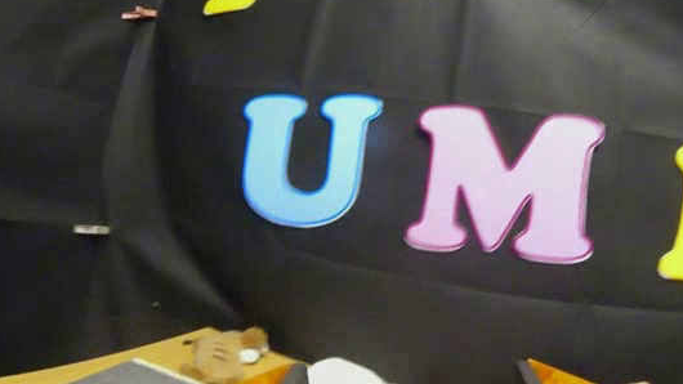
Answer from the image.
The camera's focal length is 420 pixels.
The distance between the lens and the spot at pixel [409, 245] is 84.0 centimetres.
Looking through the camera, the small brown plush toy at [224, 355] is about 77.9 centimetres away.
In this image, the depth of the spot at pixel [558, 141] is roughly 72.5 centimetres.
Looking through the camera, the spot at pixel [168, 114] is about 117.5 centimetres away.
As far as I can tell, the spot at pixel [152, 338] is 115.0 centimetres from the camera.
Checking the spot at pixel [184, 277] against the spot at pixel [190, 352], the one with less depth is the spot at pixel [190, 352].
The camera sees the spot at pixel [275, 208] at a depth of 98.1 centimetres.
